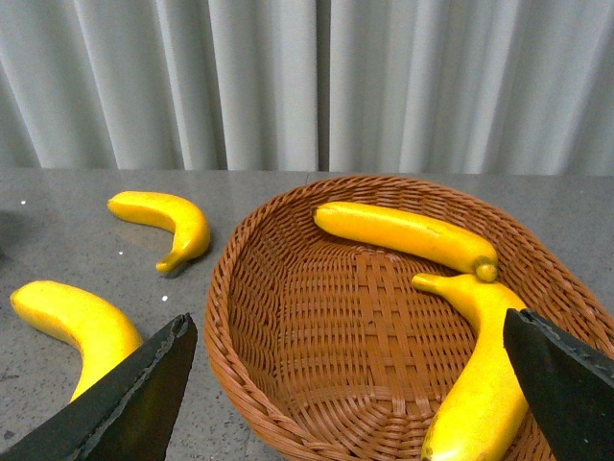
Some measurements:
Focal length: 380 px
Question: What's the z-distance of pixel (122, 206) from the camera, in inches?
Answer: around 19 in

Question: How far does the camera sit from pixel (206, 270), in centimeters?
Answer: around 40 cm

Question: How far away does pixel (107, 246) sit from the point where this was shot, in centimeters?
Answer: around 44 cm

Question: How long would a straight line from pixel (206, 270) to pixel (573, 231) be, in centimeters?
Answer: around 44 cm

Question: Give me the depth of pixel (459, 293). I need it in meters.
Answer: around 0.31 m

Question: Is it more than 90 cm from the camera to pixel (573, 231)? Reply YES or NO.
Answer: NO

